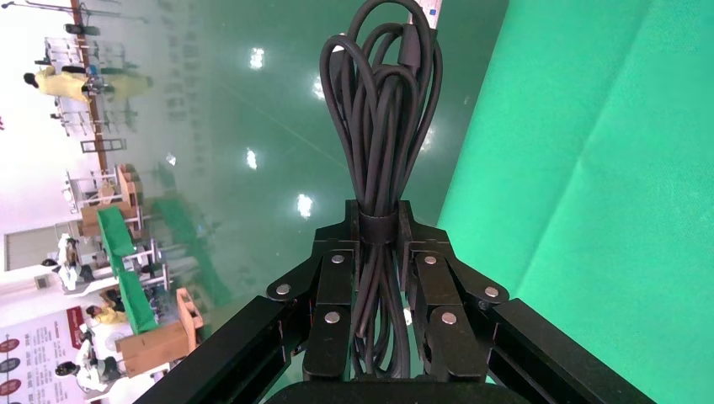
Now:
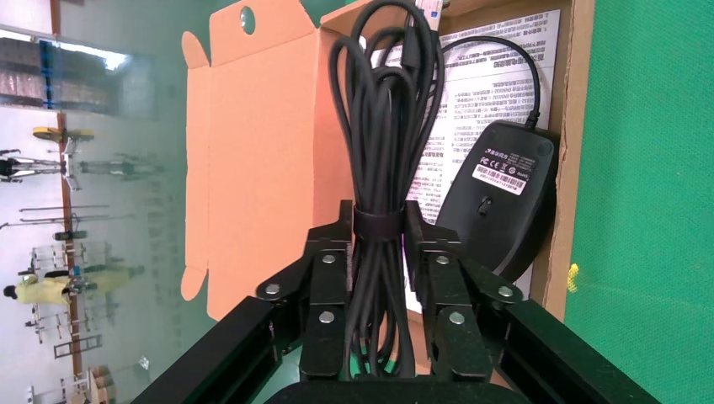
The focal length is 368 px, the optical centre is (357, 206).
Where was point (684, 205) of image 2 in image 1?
out of view
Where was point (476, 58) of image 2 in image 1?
out of view
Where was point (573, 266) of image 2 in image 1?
out of view
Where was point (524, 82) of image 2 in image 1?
out of view
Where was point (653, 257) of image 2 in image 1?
out of view
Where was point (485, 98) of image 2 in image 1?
out of view
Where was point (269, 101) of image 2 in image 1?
out of view
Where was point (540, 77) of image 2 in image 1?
out of view
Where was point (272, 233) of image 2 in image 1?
out of view
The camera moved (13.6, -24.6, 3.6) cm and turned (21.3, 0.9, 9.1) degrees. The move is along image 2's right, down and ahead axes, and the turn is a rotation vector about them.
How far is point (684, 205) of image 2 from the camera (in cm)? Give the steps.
In image 1: out of view, so can't triangulate
Depth ≈ 16.9 cm
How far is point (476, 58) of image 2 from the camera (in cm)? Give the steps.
In image 1: out of view, so can't triangulate
Depth ≈ 23.4 cm
